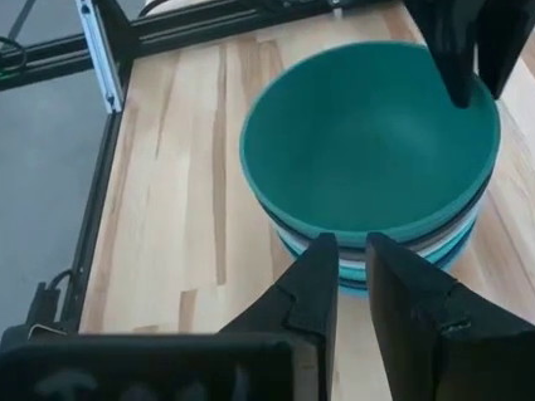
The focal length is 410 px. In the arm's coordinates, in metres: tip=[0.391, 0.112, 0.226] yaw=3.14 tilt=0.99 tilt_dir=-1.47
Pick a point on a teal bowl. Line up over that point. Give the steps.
Teal bowl: pixel (366, 156)
Spot straight below the gripper: (377, 388)
Gap right in the image ≈ 0.008 m, after correcting for the viewing angle (in raw pixels, the point is left of the landing spot)
Gap up in the image ≈ 0.128 m
Image right, in the arm's axes = (cos(yaw), sin(yaw)) = (cos(3.14), sin(3.14)) = (-1.000, 0.002)
Image up, in the arm's axes = (-sin(yaw), cos(yaw)) = (-0.002, -1.000)
Move = gap right × image right + gap up × image up = 0.008 × (-1.000, 0.002) + 0.128 × (-0.002, -1.000) = (-0.008, -0.128) m
New position = tip + move = (0.391, 0.112) + (-0.008, -0.128) = (0.383, -0.016) m
Distance to move = √((-0.008)² + (-0.128)²) = 0.128 m
Lined up before moving (within 0.02 m)? 0.128 ≥ 0.02, so no
